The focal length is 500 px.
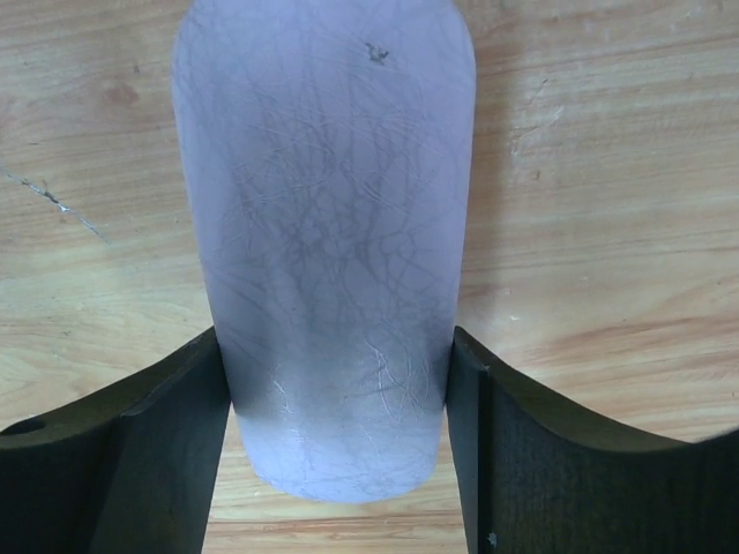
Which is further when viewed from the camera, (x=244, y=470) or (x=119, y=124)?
(x=244, y=470)

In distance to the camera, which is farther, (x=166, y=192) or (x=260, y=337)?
(x=166, y=192)

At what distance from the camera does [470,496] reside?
0.11m

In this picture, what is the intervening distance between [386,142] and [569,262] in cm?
7.9

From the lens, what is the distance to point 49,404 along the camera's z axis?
0.20 m

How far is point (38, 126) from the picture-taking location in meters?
0.13

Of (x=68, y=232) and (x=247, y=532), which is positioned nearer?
(x=68, y=232)

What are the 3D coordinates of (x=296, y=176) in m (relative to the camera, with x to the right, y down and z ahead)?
(-0.015, -0.020, 0.098)

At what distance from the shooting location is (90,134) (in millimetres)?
133

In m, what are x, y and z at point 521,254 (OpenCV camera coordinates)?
(0.045, -0.007, 0.147)

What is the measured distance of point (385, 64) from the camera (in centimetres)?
8.9

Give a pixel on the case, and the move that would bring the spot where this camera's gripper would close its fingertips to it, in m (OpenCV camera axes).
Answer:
(325, 208), offset (0.000, -0.033, -0.048)

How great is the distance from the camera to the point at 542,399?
91mm

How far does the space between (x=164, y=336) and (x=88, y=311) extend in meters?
0.03

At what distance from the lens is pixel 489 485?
97 mm

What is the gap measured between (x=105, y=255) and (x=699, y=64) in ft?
0.56

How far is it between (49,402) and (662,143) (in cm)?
23.0

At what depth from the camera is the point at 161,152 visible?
0.444ft
